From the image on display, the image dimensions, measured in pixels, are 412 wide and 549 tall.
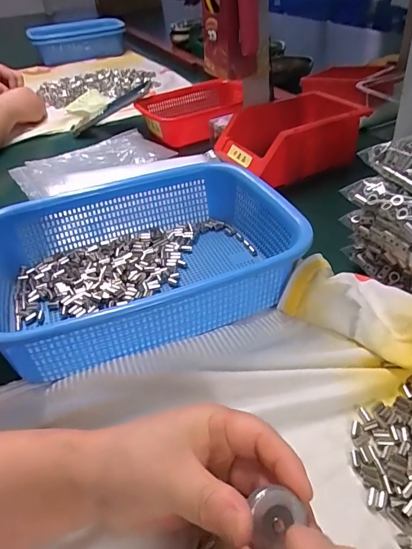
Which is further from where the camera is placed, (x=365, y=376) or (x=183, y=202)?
(x=183, y=202)

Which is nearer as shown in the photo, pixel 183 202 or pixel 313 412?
pixel 313 412

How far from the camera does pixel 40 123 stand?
2.800 ft

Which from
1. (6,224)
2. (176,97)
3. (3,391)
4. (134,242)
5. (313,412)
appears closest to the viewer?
(313,412)

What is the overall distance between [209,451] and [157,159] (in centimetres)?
51.0

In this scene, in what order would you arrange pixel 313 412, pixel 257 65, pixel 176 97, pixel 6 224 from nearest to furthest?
pixel 313 412 → pixel 6 224 → pixel 257 65 → pixel 176 97

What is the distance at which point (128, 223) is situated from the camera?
47.8 cm

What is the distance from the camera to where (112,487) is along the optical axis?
0.22m

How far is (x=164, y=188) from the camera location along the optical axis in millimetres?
471

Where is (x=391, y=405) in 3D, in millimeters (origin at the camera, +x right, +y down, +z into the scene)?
(136, 96, 303)

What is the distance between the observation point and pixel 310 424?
0.982 feet

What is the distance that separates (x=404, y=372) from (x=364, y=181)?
165 mm

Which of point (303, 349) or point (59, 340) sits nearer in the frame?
point (59, 340)

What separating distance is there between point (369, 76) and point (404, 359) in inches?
22.02

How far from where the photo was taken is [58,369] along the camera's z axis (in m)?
0.32

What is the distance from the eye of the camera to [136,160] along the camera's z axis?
652 millimetres

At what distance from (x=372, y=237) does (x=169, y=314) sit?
19.8 centimetres

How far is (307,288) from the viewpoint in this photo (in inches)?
14.10

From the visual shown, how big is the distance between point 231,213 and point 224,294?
0.18 m

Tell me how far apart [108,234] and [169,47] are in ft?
3.36

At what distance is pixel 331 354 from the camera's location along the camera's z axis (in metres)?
0.33

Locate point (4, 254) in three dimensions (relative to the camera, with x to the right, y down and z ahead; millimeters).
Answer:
(-202, -20, 427)

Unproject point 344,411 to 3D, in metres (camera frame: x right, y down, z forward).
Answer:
(0.102, 0.100, 0.304)
